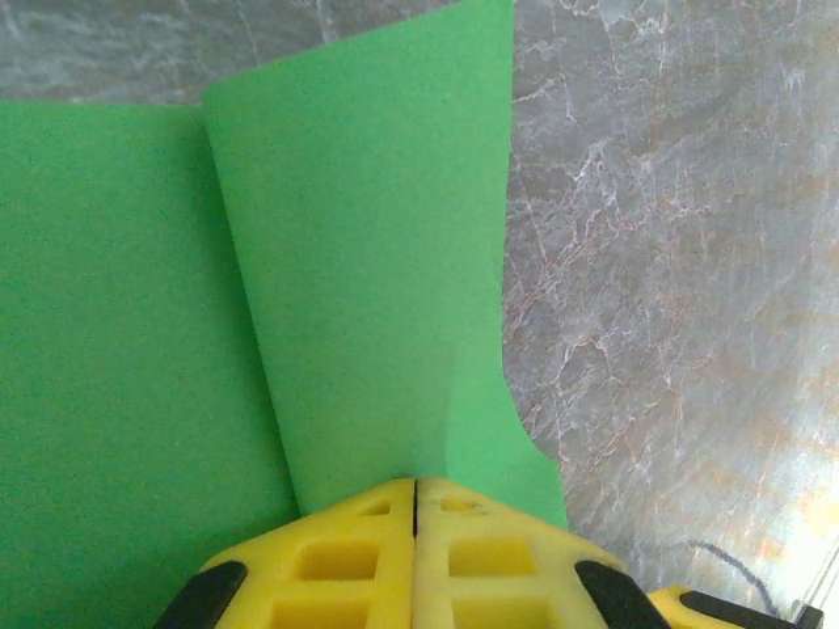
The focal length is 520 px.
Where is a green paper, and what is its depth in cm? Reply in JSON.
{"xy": [362, 147], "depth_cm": 7.5}
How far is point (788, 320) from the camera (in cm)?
26.0
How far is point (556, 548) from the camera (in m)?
0.066
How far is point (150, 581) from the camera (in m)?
0.068
